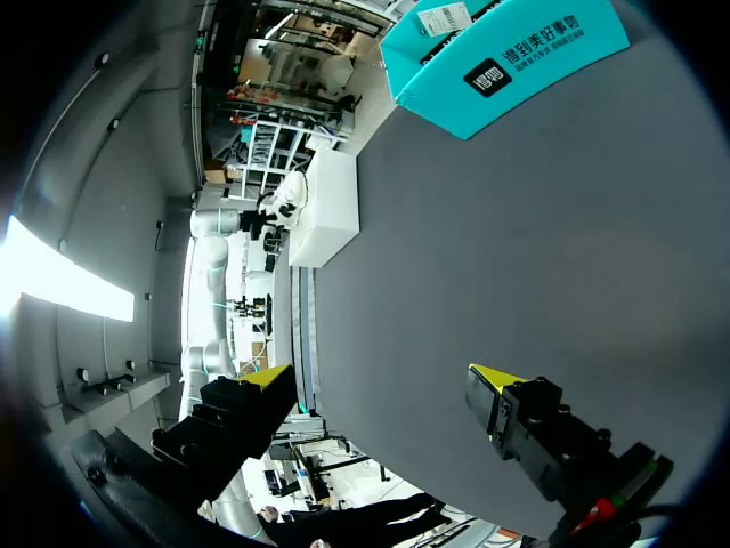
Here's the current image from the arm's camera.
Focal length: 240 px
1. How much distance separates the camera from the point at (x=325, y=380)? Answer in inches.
approx. 36.1 in
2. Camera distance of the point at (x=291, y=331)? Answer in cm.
approx. 157.8 cm
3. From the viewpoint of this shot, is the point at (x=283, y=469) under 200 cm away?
no
